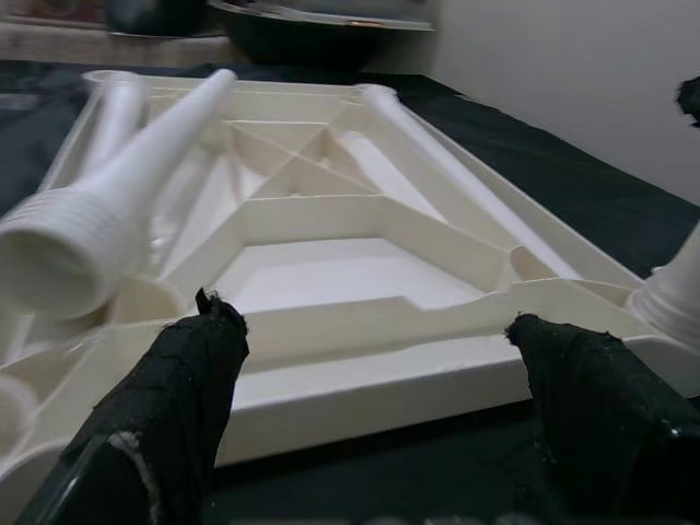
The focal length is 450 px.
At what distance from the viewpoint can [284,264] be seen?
27.2cm

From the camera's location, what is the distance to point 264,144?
36.2 cm

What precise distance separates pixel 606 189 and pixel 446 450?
1.327 ft

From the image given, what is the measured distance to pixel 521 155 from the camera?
51.6 centimetres

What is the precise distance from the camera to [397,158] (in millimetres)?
423

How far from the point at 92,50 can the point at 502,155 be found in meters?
0.86

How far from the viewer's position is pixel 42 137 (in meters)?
0.39

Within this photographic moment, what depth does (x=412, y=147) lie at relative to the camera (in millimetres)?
404

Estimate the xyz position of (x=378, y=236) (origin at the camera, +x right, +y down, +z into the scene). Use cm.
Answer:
(1.8, -1.8, 31.5)

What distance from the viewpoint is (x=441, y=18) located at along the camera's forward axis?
831 millimetres

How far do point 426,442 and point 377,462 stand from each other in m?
0.02

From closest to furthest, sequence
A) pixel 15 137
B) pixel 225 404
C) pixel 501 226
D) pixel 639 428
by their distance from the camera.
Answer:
pixel 639 428 → pixel 225 404 → pixel 501 226 → pixel 15 137

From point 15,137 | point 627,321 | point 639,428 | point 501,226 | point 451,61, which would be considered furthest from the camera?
point 451,61

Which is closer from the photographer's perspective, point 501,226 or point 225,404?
point 225,404

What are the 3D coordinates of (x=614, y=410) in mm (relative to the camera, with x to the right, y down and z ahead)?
(41, 24, 70)

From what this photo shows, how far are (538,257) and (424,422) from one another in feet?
0.44

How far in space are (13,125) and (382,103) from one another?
355 mm

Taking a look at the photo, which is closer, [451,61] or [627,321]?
[627,321]

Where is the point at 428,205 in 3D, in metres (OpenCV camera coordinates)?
(0.061, -0.047, 0.368)

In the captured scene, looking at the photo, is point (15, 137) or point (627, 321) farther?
point (15, 137)

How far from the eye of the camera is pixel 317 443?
6.57 inches

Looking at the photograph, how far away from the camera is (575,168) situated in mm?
508

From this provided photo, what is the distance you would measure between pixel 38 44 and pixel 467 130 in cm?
87.2
